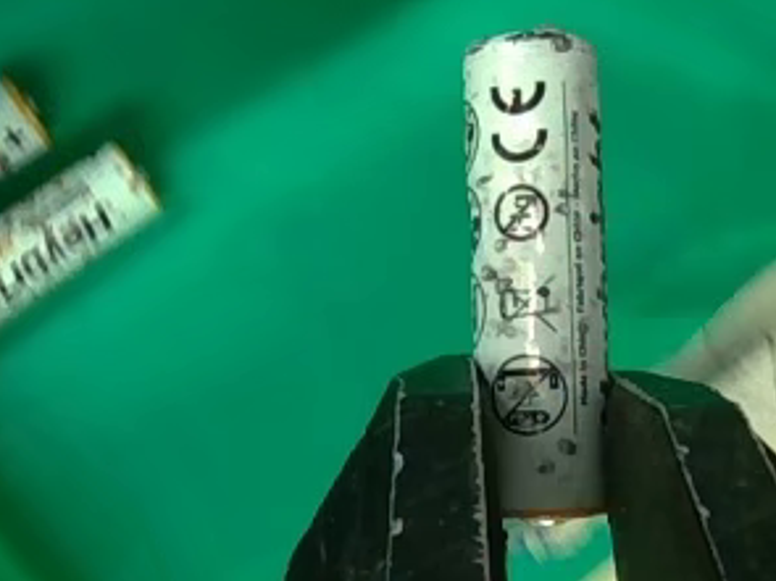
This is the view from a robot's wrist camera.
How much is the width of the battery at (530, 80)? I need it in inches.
about 0.5 in

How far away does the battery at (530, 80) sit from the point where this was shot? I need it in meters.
about 0.101 m

